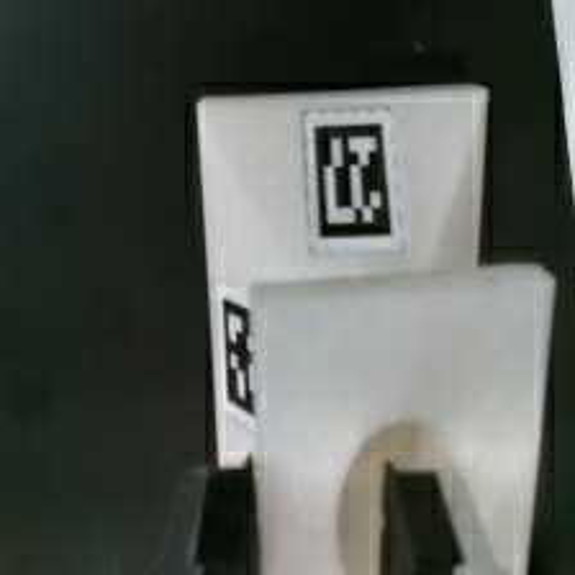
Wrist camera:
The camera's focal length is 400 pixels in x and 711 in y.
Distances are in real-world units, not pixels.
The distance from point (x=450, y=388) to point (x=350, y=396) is 0.8 inches.
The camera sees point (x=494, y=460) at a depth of 3.2 inches.
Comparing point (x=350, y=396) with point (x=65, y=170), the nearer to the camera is point (x=350, y=396).
